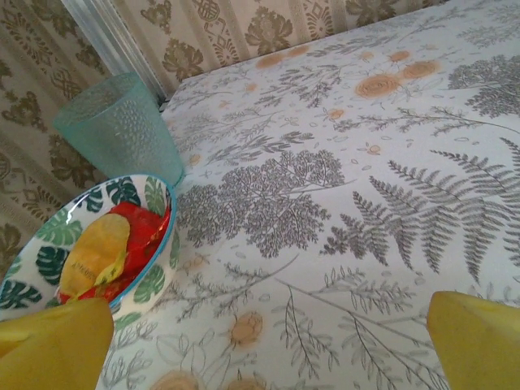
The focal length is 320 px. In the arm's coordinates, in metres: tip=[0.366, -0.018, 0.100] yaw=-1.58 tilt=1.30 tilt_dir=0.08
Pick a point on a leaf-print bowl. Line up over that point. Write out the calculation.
Leaf-print bowl: at (28, 290)
Going straight down, the gripper lands: below the picture
Offset right in the picture ≈ -0.176 m
Offset up in the picture ≈ 0.063 m
Picture right, in the arm's axes = (cos(yaw), sin(yaw)) = (cos(-1.58), sin(-1.58)) = (-0.009, -1.000)
Picture up, in the arm's axes = (-sin(yaw), cos(yaw)) = (1.000, -0.009)
Move = offset right × picture right + offset up × picture up = -0.176 × (-0.009, -1.000) + 0.063 × (1.000, -0.009) = (0.065, 0.175) m
Goal = tip + move = (0.366, -0.018) + (0.065, 0.175) = (0.431, 0.157) m
Length of the move = √(0.065² + 0.175²) = 0.187 m
Lined up already (within 0.02 m)? 0.187 ≥ 0.02, so no
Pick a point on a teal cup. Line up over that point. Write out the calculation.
Teal cup: at (112, 122)
Going straight down, the gripper lands: below the picture
Offset right in the picture ≈ -0.114 m
Offset up in the picture ≈ 0.162 m
Picture right, in the arm's axes = (cos(yaw), sin(yaw)) = (cos(-1.58), sin(-1.58)) = (-0.009, -1.000)
Picture up, in the arm's axes = (-sin(yaw), cos(yaw)) = (1.000, -0.009)
Move = offset right × picture right + offset up × picture up = -0.114 × (-0.009, -1.000) + 0.162 × (1.000, -0.009) = (0.163, 0.113) m
Goal = tip + move = (0.366, -0.018) + (0.163, 0.113) = (0.529, 0.095) m
Length of the move = √(0.163² + 0.113²) = 0.198 m
Lined up already (within 0.02 m)? 0.198 ≥ 0.02, so no
